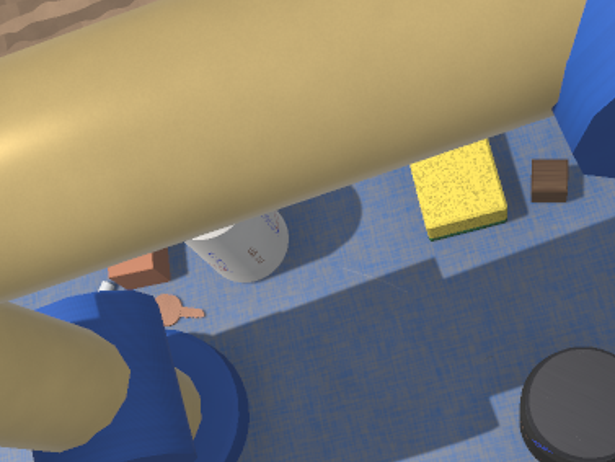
The distance between the lens and the jar at column 583, row 412 is 492 mm.
Checking the spot at column 374, row 164 against the spot at column 247, row 278, the farther from the camera turns out to be the spot at column 247, row 278.
From the spot at column 591, row 100 to the jar at column 583, row 412 it is 294 mm.
Comparing the spot at column 410, row 260 and the spot at column 591, row 100, the smaller distance from the camera belongs to the spot at column 591, row 100.
Between the spot at column 571, row 79 and the spot at column 555, row 164, the object deeper in the scene is the spot at column 555, row 164.
In camera coordinates, the spot at column 190, row 13 has a depth of 249 mm.
